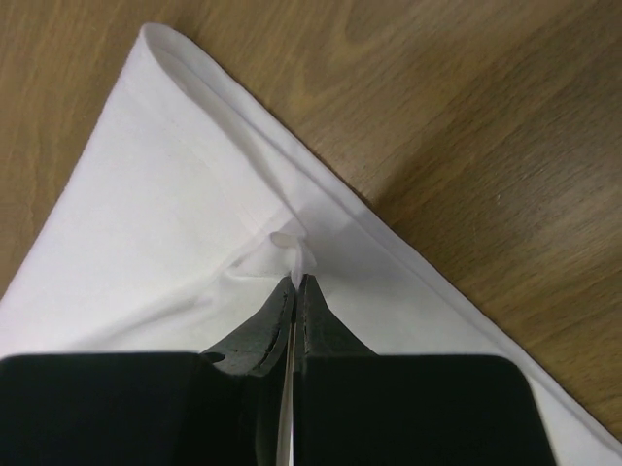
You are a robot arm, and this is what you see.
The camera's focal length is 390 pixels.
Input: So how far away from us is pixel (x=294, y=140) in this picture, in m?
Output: about 0.143 m
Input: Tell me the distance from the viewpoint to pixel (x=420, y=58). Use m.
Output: about 0.122 m
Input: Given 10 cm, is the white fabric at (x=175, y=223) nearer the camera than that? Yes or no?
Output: no
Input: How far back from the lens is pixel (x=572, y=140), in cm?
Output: about 11.6 cm
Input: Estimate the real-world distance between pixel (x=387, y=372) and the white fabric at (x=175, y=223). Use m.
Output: about 0.158 m
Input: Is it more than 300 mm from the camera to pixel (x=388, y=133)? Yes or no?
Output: no
